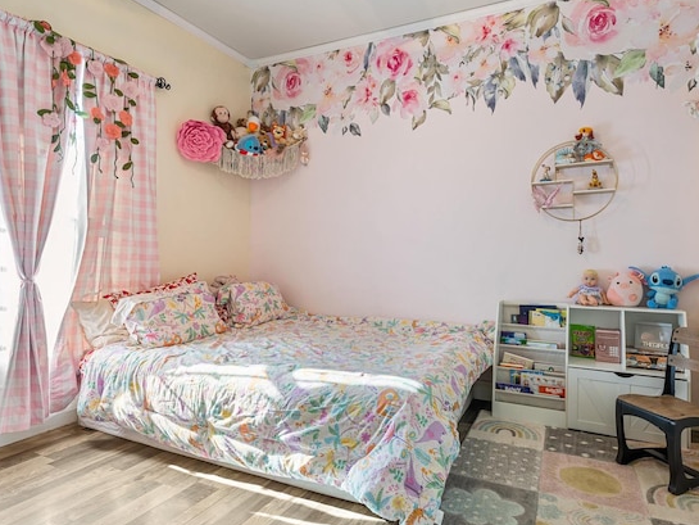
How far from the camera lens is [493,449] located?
2152 mm

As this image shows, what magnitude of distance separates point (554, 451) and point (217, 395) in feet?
5.88

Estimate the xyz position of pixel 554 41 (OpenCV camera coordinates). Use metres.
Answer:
(1.42, -1.52, 2.76)

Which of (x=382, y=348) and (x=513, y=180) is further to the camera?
(x=513, y=180)

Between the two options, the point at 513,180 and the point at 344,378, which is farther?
the point at 513,180

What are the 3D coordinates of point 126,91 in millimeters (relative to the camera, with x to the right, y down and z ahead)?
(-1465, -1123, 2791)

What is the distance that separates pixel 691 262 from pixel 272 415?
2.64m

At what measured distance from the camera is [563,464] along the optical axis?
6.51 ft

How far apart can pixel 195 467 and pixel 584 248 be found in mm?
2701

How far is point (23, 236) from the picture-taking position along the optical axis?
7.43 ft

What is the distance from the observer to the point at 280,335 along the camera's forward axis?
277 cm

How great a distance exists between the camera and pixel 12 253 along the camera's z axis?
225 centimetres

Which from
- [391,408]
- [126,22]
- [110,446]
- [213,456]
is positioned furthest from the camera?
[126,22]

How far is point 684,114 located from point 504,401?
2.14 metres

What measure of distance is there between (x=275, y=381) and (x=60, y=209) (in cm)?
176

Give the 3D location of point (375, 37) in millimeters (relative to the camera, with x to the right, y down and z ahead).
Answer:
(218, -1827, 3340)

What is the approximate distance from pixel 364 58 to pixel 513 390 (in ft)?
9.28

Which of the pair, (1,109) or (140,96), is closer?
(1,109)

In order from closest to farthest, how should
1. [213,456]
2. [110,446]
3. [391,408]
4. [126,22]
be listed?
[391,408] < [213,456] < [110,446] < [126,22]

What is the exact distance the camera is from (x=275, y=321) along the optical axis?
3.31 meters

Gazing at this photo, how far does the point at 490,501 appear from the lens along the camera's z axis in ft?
5.54

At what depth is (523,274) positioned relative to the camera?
2.84 metres

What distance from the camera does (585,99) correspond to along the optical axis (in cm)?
268
